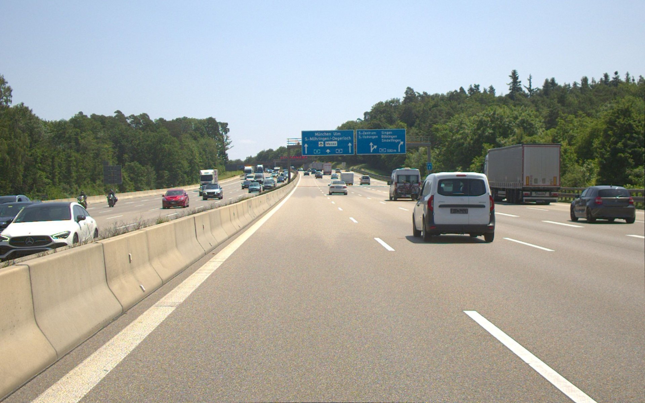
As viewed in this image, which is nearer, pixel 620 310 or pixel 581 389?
pixel 581 389

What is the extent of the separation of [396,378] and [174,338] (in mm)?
2982

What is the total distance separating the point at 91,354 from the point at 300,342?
2047 mm

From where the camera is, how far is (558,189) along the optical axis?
251ft

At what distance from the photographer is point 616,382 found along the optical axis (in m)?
9.02

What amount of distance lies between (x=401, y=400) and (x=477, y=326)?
4.37 metres

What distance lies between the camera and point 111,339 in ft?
36.2

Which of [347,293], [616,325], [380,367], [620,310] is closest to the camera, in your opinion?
[380,367]

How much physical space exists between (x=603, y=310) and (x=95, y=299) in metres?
6.16

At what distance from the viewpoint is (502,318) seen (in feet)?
43.1

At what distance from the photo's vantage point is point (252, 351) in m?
10.3

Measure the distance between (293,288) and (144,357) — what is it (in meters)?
6.42

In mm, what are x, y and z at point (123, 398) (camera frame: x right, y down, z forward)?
(-1385, 1406, 8092)

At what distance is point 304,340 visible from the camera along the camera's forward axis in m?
11.1

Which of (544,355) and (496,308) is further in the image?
(496,308)

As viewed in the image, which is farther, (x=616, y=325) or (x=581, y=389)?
(x=616, y=325)

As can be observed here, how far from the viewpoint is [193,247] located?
69.0ft

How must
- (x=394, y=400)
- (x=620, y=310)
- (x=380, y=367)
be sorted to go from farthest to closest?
(x=620, y=310) → (x=380, y=367) → (x=394, y=400)

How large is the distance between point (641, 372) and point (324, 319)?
168 inches

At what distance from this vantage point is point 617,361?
10019 millimetres

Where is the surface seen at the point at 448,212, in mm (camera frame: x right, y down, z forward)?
(3092, 350, 27802)

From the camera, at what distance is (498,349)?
1068 cm

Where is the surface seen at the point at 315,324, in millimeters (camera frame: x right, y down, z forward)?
(-56, 1361, 12437)
